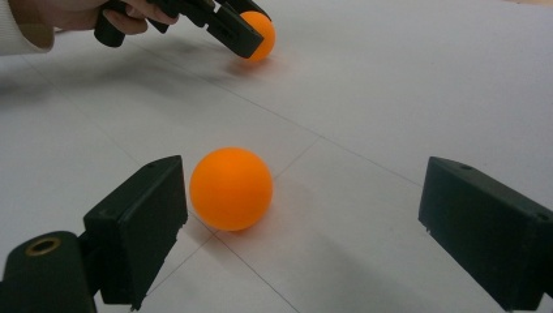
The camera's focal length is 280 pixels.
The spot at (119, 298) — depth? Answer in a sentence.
Measured from the camera, the spot at (119, 298) is 6.2 cm away.
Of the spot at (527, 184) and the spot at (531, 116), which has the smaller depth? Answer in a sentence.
Looking at the spot at (527, 184) and the spot at (531, 116), what sits nearer the lens is the spot at (527, 184).
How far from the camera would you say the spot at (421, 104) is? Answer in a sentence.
The camera depth at the spot at (421, 104) is 20.2 cm.
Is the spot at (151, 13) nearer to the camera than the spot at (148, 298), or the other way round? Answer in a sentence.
The spot at (148, 298) and the spot at (151, 13) differ in depth, and the closer of them is the spot at (148, 298).
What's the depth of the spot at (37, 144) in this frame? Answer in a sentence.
The spot at (37, 144) lies at roughly 20.8 cm from the camera.
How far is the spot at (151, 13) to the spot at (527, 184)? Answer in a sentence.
In the real scene, the spot at (151, 13) and the spot at (527, 184) are separated by 27.6 cm, point to point.
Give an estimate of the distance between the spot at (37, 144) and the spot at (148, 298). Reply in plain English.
Straight-line distance, the spot at (37, 144) to the spot at (148, 298): 16.2 cm.
